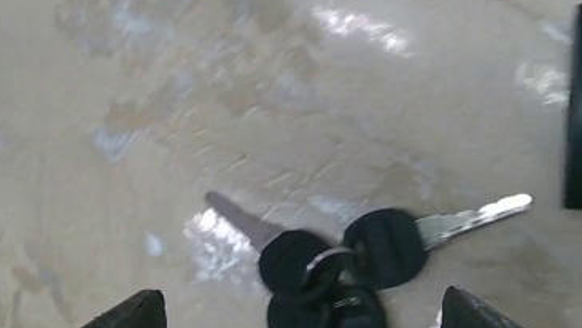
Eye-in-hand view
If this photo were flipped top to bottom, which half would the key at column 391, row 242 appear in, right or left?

Right

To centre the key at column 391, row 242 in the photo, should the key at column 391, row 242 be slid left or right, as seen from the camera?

Left

